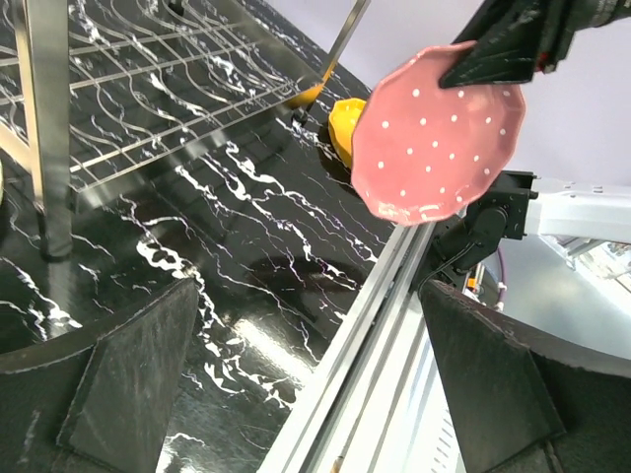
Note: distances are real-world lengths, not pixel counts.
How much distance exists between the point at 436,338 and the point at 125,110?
433mm

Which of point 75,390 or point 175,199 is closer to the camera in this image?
point 75,390

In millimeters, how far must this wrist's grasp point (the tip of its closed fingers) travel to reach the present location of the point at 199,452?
214

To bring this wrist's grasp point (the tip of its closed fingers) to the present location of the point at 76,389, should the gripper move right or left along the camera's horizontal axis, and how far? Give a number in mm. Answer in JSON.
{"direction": "left", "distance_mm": 44}

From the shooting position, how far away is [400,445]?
36.6 cm

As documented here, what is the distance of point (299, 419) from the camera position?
0.336m

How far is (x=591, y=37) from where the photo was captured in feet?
1.964

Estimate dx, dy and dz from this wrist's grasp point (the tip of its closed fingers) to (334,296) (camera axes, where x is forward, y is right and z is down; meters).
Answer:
(0.281, 0.022, 0.043)

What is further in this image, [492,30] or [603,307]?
[603,307]

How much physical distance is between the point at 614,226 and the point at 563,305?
11.48 inches

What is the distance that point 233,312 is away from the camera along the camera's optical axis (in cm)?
36.0

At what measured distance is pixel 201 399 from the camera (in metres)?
0.306

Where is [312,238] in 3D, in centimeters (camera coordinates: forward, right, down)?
(46.1, -0.6, -0.1)

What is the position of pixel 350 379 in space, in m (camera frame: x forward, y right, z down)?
(0.384, 0.034, 0.140)

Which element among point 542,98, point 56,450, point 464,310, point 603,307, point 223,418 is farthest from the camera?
point 603,307

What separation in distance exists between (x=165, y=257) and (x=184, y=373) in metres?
0.109

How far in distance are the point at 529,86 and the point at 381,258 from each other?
447mm

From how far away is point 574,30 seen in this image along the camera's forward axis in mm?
312

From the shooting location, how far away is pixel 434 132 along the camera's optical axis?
401 mm

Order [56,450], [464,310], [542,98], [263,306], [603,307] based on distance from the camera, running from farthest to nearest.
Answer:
1. [603,307]
2. [542,98]
3. [263,306]
4. [464,310]
5. [56,450]

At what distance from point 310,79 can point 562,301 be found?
1.846ft

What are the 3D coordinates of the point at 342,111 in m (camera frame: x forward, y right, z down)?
(0.611, 0.041, -0.205)

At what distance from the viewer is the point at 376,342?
42.3 centimetres

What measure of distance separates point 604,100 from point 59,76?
0.769m

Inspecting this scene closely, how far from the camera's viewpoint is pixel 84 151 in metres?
0.377

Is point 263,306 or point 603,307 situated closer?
point 263,306

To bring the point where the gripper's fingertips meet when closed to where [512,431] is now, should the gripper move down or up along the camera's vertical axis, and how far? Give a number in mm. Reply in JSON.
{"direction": "down", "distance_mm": 23}
